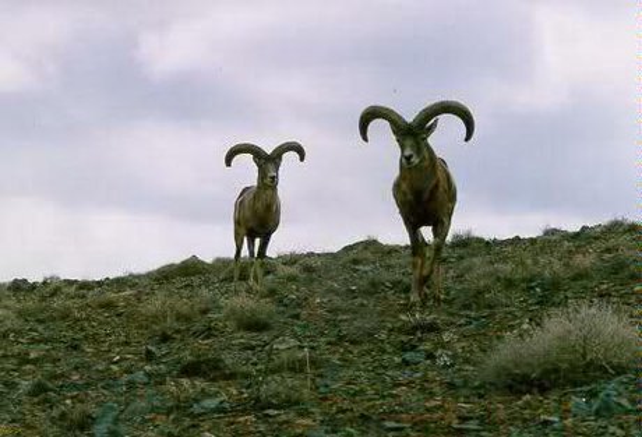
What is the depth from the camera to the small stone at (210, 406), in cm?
818.8
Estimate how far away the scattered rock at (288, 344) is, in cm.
1100.8
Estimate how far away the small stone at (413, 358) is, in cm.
969.5
